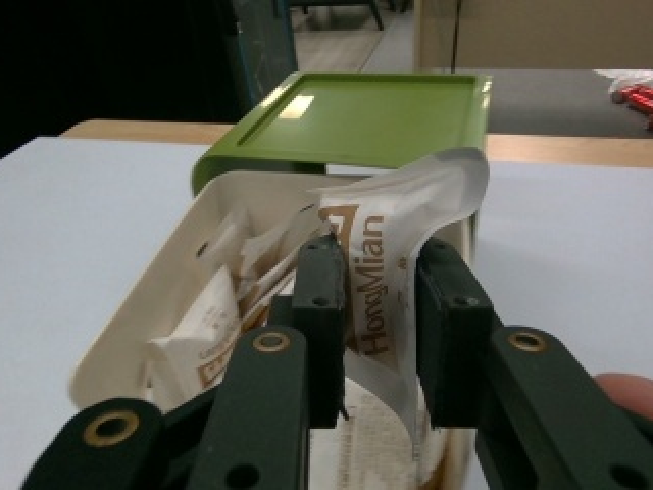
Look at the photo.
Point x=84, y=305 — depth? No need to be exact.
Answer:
roughly 14 in
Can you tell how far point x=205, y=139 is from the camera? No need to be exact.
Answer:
roughly 23 in
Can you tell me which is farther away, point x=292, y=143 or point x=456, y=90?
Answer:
point x=456, y=90
